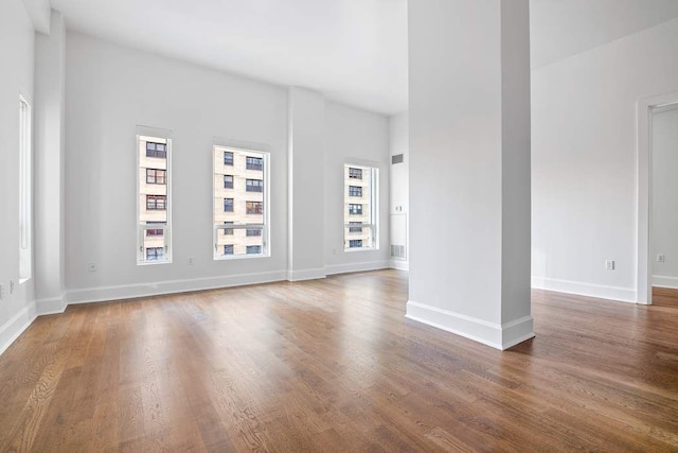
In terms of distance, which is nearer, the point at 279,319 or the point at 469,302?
the point at 469,302

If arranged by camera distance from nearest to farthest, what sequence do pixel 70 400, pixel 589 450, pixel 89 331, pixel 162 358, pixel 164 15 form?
pixel 589 450 < pixel 70 400 < pixel 162 358 < pixel 89 331 < pixel 164 15

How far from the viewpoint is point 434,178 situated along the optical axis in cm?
334

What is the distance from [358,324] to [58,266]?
3556mm

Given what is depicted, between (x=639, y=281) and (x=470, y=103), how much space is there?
3.35 m

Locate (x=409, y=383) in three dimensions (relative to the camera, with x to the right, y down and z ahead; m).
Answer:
(0.45, 1.01, 2.18)

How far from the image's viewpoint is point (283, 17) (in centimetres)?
396

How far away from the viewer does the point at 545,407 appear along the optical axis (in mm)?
1880

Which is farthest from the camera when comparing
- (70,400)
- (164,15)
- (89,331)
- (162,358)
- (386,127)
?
(386,127)

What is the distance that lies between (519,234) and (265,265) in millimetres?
4226

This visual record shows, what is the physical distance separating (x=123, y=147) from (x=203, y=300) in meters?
2.37

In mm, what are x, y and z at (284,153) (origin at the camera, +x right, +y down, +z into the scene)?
(-1000, -1339, 6180)

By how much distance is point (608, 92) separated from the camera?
4.46 metres

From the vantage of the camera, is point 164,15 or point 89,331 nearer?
point 89,331

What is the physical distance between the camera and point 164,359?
259 cm

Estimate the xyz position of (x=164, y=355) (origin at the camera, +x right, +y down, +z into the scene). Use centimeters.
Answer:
(-137, 102, 266)

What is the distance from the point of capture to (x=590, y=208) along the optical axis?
4637mm

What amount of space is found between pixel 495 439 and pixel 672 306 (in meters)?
4.13

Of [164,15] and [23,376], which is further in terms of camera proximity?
[164,15]

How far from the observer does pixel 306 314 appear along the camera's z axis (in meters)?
3.86

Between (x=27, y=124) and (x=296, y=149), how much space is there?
11.8ft

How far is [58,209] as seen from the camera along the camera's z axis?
3920mm

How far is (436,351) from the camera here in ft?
8.87
